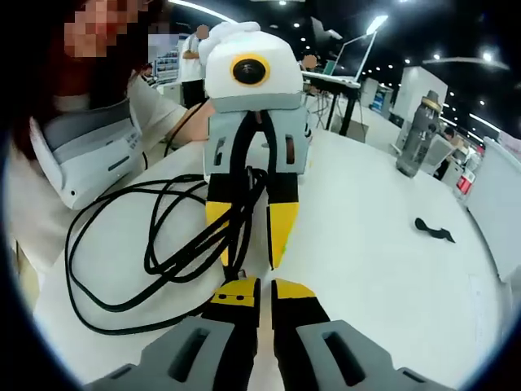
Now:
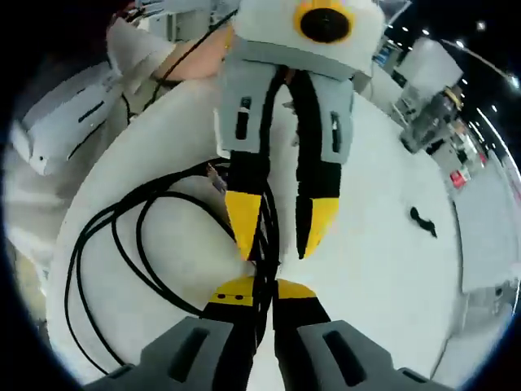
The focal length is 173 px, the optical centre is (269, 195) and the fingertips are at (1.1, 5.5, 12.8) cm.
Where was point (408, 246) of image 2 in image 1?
[422, 254]
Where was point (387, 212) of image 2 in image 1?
[389, 227]
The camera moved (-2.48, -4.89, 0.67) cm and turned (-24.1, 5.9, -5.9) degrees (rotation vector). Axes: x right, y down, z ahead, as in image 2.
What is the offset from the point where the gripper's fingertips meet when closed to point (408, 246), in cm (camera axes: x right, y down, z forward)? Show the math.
Same point in image 1: (422, 254)
Lens distortion: too large to triangulate
Depth by eye ≈ 18.6 cm
Right of the camera ≈ 20.5 cm
Down from the camera ≈ 7.5 cm
From the fingertips = (right, down, depth) − fingertips = (20.5, 7.5, 18.6) − (1.1, 5.5, 12.8) = (19.4, 2.0, 5.8) cm
Between the fingers? no
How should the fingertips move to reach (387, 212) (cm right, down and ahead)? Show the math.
Same point in image 1: (389, 227)
Lens distortion: too large to triangulate
Depth by eye ≈ 19.9 cm
Right of the camera ≈ 16.5 cm
Down from the camera ≈ 2.3 cm
From the fingertips = (right, down, depth) − fingertips = (16.5, 2.3, 19.9) − (1.1, 5.5, 12.8) = (15.4, -3.2, 7.1) cm
Between the fingers? no
